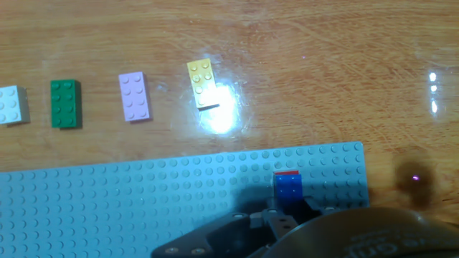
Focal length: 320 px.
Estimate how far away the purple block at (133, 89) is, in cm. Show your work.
Real size ≈ 3.2 cm
Opposite edges: (131, 73), (138, 119)
Apparent size = √((138 - 131)² + (119 - 73)²) = 47 px
Depth = focal length × real size / apparent size = 320 × 3.2 / 47 = 21.8 cm
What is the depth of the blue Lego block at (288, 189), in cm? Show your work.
Real size ≈ 1.4 cm
Opposite edges: (276, 191), (301, 188)
Apparent size = √((301 - 276)² + (191 - 188)²) = 25 px
Depth = focal length × real size / apparent size = 320 × 1.4 / 25 = 17.9 cm
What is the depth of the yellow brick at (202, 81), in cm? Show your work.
Real size ≈ 3.3 cm
Opposite edges: (198, 60), (208, 107)
Apparent size = √((208 - 198)² + (107 - 60)²) = 48 px
Depth = focal length × real size / apparent size = 320 × 3.3 / 48 = 22.0 cm
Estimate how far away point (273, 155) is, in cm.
22.2
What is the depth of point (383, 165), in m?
0.23
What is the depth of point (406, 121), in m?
0.23
